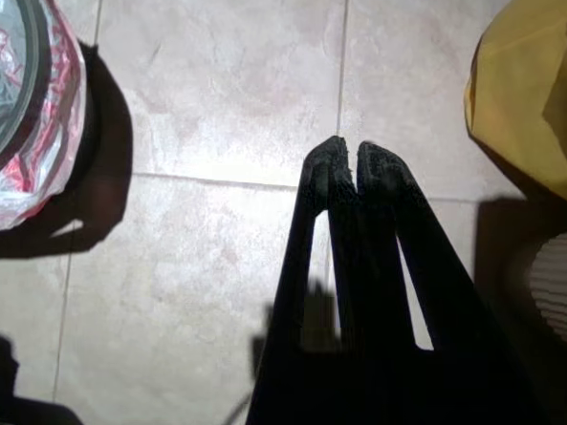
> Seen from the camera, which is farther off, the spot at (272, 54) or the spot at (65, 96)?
The spot at (272, 54)
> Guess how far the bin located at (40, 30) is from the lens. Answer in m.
0.480 metres
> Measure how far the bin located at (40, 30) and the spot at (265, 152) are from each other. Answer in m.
0.324 metres
